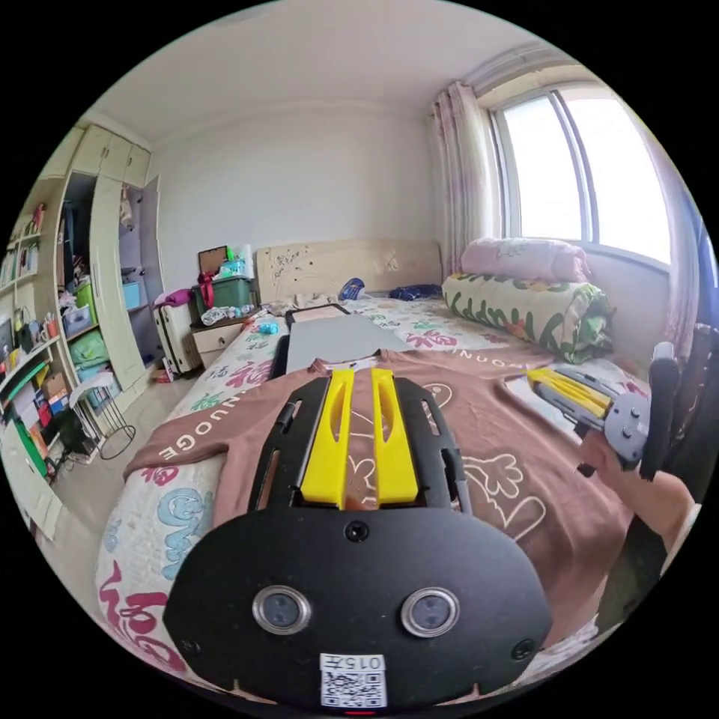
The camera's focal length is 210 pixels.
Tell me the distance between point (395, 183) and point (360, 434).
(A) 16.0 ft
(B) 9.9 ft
(B)
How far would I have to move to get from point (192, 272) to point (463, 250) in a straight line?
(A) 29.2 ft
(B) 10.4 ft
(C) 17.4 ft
(B)
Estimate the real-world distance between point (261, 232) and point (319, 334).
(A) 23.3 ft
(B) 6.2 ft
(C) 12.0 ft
(B)
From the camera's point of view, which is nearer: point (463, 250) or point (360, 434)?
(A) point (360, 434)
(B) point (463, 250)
(A)
